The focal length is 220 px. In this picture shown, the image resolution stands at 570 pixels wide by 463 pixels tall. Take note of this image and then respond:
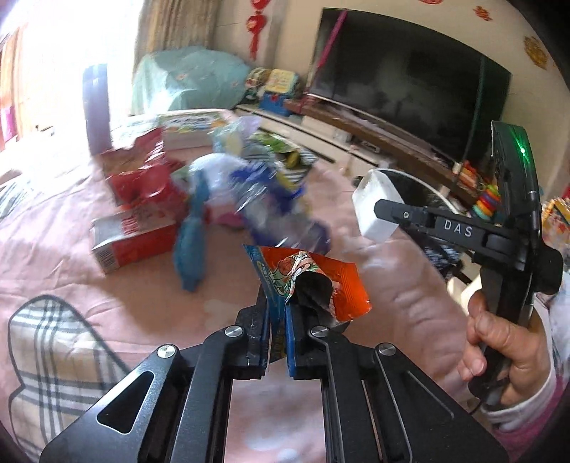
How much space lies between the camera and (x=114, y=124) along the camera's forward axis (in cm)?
44.5

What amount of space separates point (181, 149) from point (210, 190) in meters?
0.225

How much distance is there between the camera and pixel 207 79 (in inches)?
51.94

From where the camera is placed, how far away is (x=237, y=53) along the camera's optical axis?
156.6 cm

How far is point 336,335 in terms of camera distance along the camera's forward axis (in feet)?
0.248

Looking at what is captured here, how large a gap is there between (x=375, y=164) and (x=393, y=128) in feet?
0.967

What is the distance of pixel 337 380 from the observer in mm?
53

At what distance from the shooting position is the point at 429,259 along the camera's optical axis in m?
0.263

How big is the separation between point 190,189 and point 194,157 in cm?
19.4

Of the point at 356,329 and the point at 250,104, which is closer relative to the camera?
the point at 356,329

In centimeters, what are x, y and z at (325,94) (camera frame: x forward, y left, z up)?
(123.3, -34.1, 93.7)

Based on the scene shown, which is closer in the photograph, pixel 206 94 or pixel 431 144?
pixel 431 144

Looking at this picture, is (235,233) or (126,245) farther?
(235,233)

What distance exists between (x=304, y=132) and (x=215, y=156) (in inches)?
46.39

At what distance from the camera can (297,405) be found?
112mm

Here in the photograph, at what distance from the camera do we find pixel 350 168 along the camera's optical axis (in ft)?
3.728

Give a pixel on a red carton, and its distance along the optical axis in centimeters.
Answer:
[132, 239], 16.1 centimeters

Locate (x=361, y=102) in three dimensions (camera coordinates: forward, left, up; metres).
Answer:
(1.096, -0.537, 0.809)

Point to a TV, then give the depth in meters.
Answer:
[409, 81], 0.826 meters

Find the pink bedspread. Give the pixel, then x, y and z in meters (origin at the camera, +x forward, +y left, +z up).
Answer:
[106, 291], at (0.145, 0.145, -0.050)
